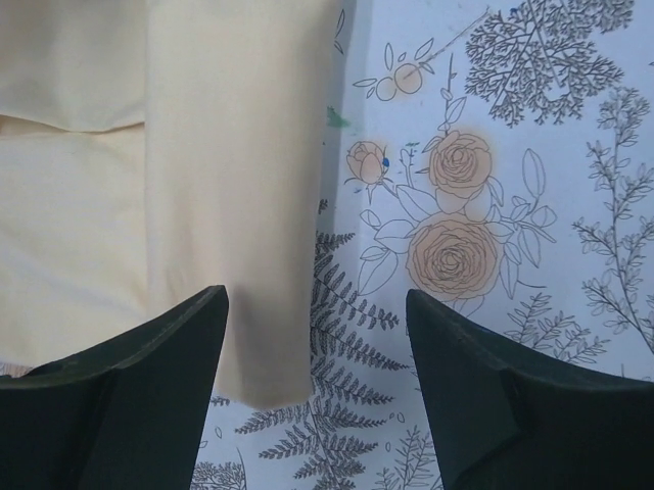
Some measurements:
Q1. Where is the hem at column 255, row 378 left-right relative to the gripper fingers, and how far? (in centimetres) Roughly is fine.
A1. 3cm left

